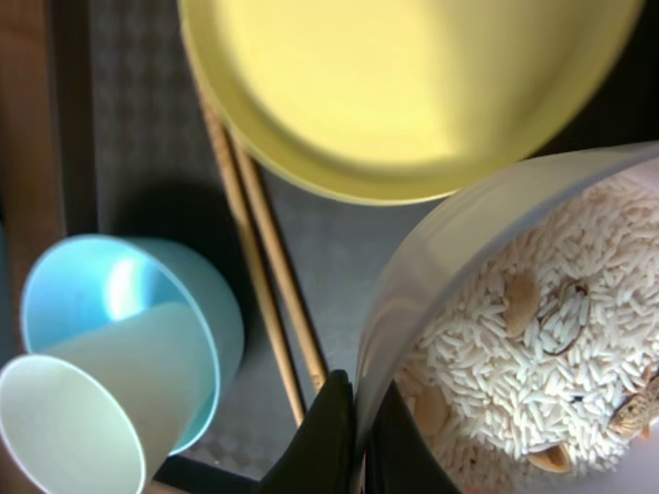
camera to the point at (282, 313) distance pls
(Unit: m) 0.247
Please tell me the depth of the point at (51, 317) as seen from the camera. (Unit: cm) 25.2
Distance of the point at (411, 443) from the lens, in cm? 6.8
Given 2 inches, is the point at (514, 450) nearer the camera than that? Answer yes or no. no
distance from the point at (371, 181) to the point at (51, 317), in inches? 7.5
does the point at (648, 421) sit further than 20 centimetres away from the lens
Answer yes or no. no
